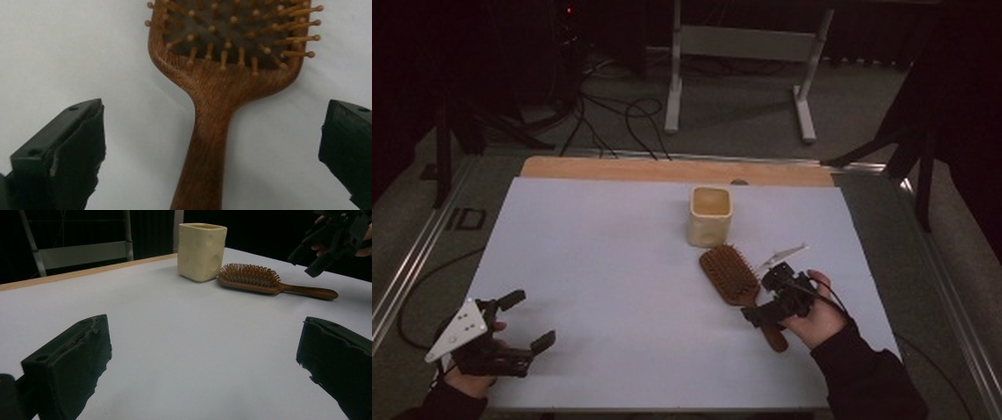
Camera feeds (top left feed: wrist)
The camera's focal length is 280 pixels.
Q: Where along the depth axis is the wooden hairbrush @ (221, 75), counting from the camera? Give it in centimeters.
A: The camera is 14.1 cm from the wooden hairbrush @ (221, 75).
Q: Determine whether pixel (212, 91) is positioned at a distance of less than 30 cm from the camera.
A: Yes
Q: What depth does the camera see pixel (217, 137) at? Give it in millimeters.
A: 138 mm.
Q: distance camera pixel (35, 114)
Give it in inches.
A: It's roughly 6.2 in from the lens.
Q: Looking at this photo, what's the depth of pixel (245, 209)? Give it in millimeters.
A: 148 mm.
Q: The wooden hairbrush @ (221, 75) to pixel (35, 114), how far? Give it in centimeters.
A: That's roughly 10.7 cm.
